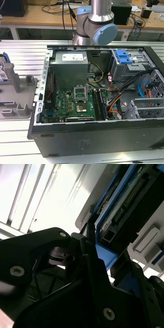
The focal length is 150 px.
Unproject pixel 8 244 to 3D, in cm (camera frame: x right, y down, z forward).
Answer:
(-3.7, -0.1, 8.0)

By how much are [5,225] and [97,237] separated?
22.9 cm

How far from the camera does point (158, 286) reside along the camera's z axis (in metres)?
0.106

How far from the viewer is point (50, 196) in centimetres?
26.4

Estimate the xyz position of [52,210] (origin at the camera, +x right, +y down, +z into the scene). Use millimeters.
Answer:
(-52, -62, 275)

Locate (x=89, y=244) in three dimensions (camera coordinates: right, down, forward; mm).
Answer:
(5, -1, 112)

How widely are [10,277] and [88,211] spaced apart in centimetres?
21.1

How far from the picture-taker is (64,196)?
26.1cm

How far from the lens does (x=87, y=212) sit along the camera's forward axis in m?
0.258

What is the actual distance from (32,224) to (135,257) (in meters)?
0.207

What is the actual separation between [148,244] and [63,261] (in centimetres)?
20.7

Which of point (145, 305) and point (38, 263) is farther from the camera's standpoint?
point (38, 263)

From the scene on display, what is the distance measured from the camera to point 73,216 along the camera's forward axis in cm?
27.6

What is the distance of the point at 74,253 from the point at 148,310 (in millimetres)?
59

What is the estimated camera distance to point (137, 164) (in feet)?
0.401

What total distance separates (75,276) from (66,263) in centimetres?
1.5

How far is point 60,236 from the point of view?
0.105 m

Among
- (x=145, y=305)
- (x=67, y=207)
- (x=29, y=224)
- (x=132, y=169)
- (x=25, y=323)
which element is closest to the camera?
(x=25, y=323)

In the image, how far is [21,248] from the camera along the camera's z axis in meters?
0.080

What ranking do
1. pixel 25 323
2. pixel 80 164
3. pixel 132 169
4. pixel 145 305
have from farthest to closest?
pixel 80 164
pixel 132 169
pixel 145 305
pixel 25 323

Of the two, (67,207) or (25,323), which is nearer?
(25,323)

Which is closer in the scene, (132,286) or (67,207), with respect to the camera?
(132,286)

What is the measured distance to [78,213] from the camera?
272 millimetres
